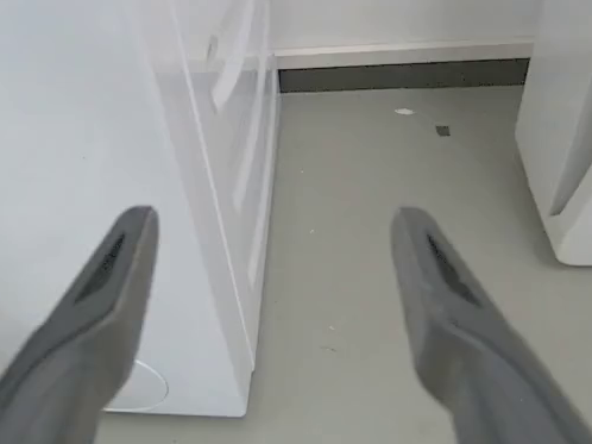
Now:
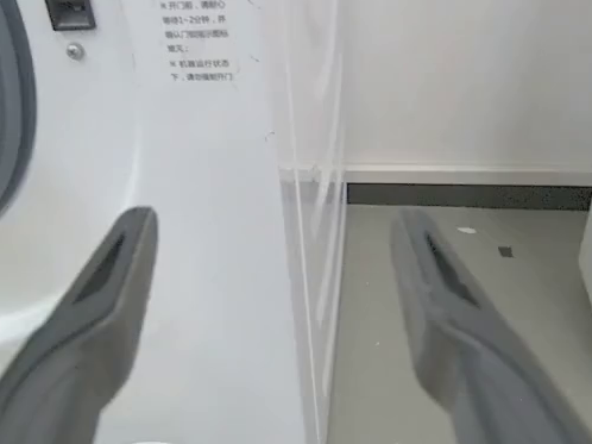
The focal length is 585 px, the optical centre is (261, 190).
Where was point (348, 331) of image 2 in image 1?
[282, 222]
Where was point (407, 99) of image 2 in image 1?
out of view
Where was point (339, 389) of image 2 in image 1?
[272, 280]
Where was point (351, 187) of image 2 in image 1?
[282, 74]
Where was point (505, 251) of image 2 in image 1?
[443, 130]
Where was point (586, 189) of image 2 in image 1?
[521, 62]
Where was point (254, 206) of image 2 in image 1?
[115, 62]
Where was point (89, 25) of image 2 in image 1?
out of view
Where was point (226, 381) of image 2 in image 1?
hidden
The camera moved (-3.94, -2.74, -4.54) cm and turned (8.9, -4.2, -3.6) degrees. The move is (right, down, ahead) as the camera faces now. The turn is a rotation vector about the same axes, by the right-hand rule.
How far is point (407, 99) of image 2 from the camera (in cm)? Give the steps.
In image 1: out of view, so can't triangulate
Depth by eye ≈ 82.0 cm
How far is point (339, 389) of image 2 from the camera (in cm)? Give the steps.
In image 1: (272, 280)
Lens distortion: small
Corrected for the turn = (272, 280) rotated by (-8.9, 4.2, 3.6) degrees = (307, 379)
Parallax in x = 307 − 339 = -32 px
Pixels from centre = 307 − 261 = 46 px
Depth = (focal length × move right − pixels from centre × move ahead) / parallax = (585 × (-3.94) − 46 × (-4.54)) / (-32) = (-2304.9 − (-208.84)) / (-32) = -2096.06 / (-32) = 65.5 cm
